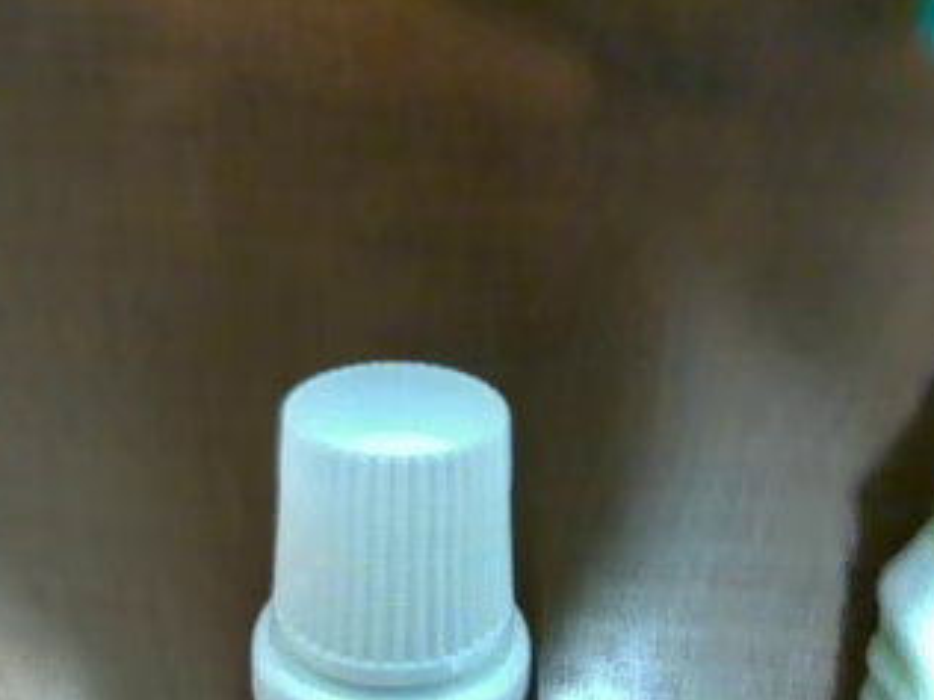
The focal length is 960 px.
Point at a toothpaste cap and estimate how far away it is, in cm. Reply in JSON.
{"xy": [394, 565], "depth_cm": 6.8}
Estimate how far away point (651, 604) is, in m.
0.09
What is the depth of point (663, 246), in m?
0.07
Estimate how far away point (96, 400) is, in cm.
8.0
